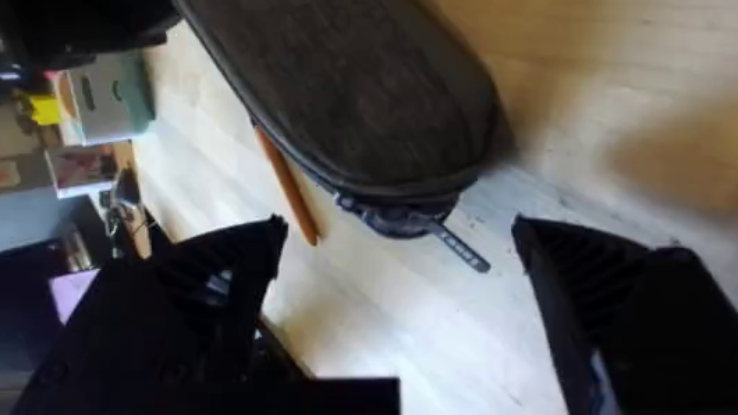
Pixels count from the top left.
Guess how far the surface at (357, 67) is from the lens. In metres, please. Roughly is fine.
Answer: roughly 0.22 m
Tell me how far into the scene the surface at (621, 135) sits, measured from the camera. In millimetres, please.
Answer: roughly 185 mm
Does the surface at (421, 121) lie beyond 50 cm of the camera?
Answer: no
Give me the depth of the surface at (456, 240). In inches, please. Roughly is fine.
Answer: roughly 9 in
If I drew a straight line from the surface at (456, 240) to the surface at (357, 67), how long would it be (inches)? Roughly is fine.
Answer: roughly 3 in
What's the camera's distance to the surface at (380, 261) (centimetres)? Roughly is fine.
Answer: roughly 34 cm
